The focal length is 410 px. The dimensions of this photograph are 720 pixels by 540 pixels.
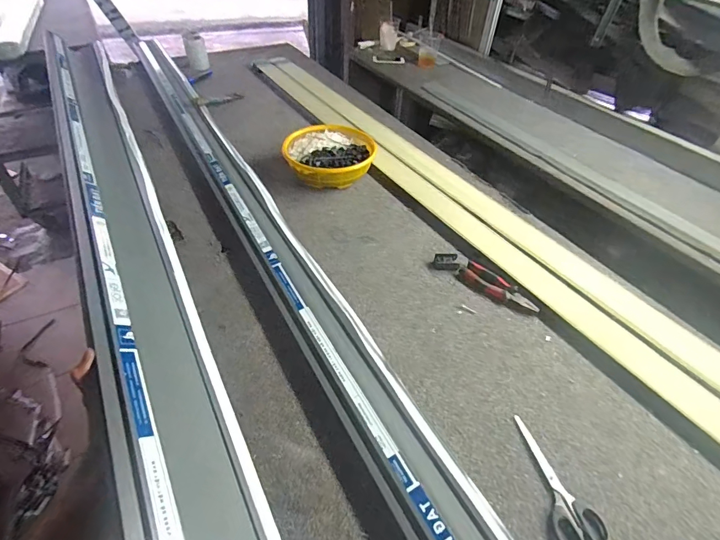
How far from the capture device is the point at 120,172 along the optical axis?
2.900 ft

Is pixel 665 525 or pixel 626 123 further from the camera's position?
pixel 626 123

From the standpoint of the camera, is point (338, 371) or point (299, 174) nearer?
point (338, 371)

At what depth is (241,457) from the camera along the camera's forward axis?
469 mm

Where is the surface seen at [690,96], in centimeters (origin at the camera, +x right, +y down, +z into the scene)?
(107.3, -56.4, 132.3)

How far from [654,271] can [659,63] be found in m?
0.701

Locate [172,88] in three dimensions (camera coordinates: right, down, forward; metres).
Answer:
(-0.661, -0.640, 1.437)

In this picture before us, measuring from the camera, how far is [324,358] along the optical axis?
65.2cm

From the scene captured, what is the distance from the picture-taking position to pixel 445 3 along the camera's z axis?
2.003 m

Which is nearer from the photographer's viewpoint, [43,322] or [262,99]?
[262,99]

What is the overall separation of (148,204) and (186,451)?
1.868 feet

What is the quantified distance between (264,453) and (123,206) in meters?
0.537

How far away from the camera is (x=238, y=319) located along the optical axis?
29.15 inches

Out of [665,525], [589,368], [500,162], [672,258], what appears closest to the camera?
[665,525]

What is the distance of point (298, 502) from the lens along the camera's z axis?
52.2 centimetres

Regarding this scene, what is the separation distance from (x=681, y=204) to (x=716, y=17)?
0.582m

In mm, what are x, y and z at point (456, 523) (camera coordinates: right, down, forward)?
(116, 305, 490)

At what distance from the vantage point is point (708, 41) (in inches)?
47.81

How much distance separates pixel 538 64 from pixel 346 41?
105.6 centimetres

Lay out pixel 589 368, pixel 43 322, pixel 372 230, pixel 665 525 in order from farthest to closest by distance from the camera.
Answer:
pixel 43 322
pixel 372 230
pixel 589 368
pixel 665 525

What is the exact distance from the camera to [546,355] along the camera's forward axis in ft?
2.297

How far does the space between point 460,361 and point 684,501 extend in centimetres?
33.7

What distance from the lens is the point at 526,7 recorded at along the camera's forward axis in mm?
1657
